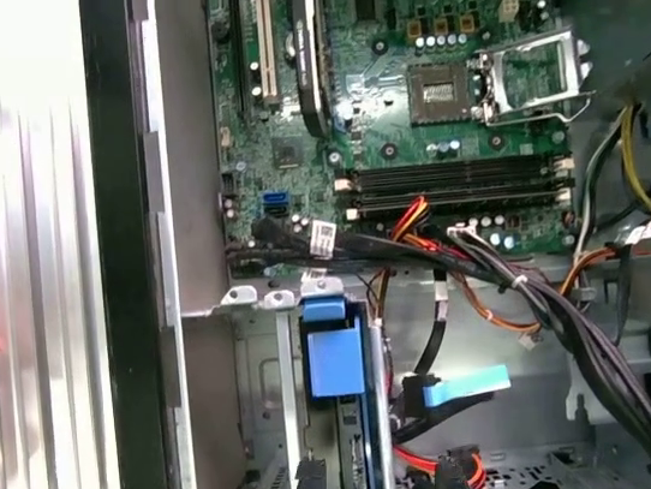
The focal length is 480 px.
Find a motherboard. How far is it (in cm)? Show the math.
Pixel: (451, 71)
Edge pixels: (219, 127), (567, 127)
Apparent span = 567 - 219 = 348 px
Actual span: about 24.2 cm
Depth = focal length * actual span / apparent span = 480 * 24.2 / 348 = 33.4 cm
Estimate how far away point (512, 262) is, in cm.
34.0
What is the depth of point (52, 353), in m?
0.36
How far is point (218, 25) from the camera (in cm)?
32.8
